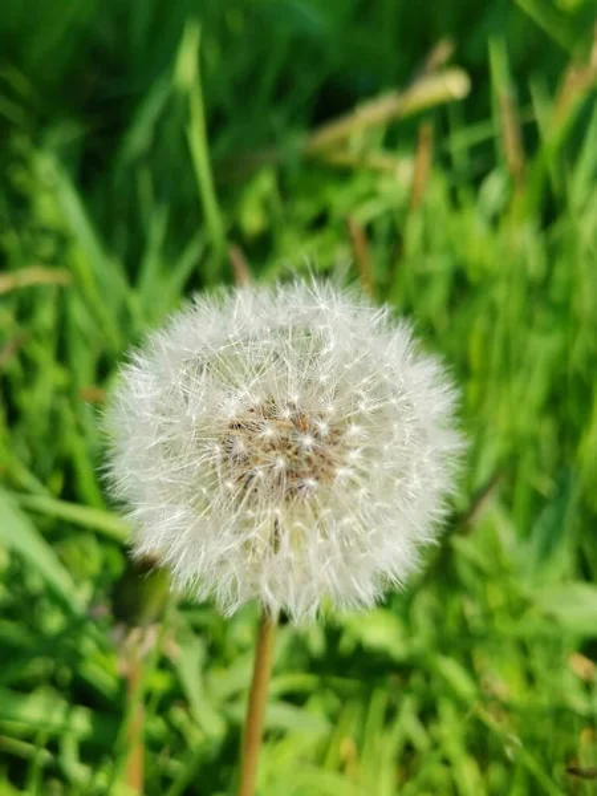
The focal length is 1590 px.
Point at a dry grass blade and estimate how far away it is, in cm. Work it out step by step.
Location: (392, 108)
Opposite edges: (304, 145), (467, 76)
Size in pixels = √((467 - 304)² + (145 - 76)²) = 177 px
True size ≈ 3.9 cm
Distance from the camera = focal length · true size / size in pixels = 1590 · 3.9 / 177 = 35.0 cm
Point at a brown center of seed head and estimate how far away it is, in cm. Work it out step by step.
Location: (281, 451)
Opposite edges: (222, 449), (344, 455)
Size in pixels = √((344 - 222)² + (455 - 449)²) = 122 px
True size ≈ 1.6 cm
Distance from the camera = focal length · true size / size in pixels = 1590 · 1.6 / 122 = 20.9 cm
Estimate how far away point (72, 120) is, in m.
0.359
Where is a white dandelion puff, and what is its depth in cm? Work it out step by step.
Location: (284, 447)
Opposite edges: (109, 423), (454, 471)
Size in pixels = √((454 - 109)² + (471 - 423)²) = 348 px
True size ≈ 4.7 cm
Distance from the camera = focal length · true size / size in pixels = 1590 · 4.7 / 348 = 21.5 cm
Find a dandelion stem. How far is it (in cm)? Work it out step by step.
Location: (135, 721)
Opposite edges: (135, 640), (135, 792)
Size in pixels = 792 - 640 = 152 px
True size ≈ 2.3 cm
Distance from the camera = focal length · true size / size in pixels = 1590 · 2.3 / 152 = 24.1 cm
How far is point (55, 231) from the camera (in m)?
0.323
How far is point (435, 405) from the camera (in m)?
0.221
